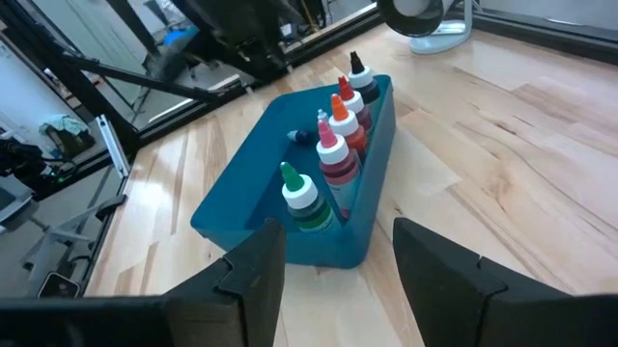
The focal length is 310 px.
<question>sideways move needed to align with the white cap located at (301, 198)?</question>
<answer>Left 0.018m.</answer>
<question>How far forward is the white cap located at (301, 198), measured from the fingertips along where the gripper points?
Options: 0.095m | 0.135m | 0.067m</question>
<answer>0.135m</answer>
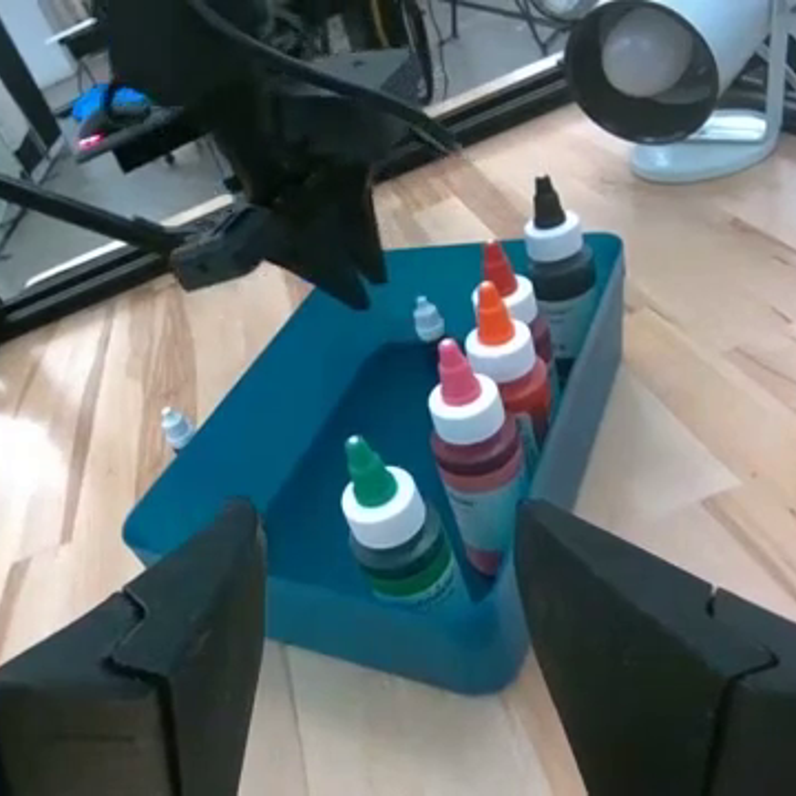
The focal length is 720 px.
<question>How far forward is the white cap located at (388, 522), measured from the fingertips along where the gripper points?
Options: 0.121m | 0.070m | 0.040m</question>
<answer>0.121m</answer>
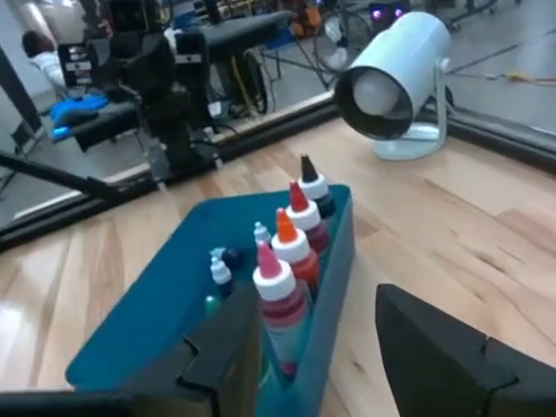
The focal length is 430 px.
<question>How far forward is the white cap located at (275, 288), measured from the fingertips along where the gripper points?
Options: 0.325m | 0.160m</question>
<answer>0.160m</answer>
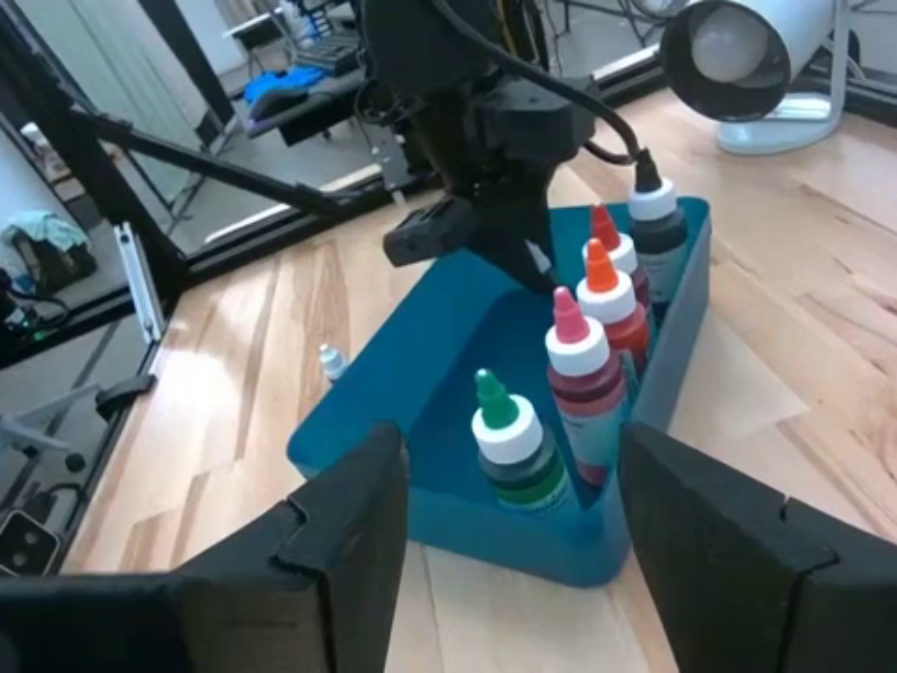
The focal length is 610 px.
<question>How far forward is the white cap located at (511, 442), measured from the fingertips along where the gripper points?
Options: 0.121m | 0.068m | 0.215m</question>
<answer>0.121m</answer>
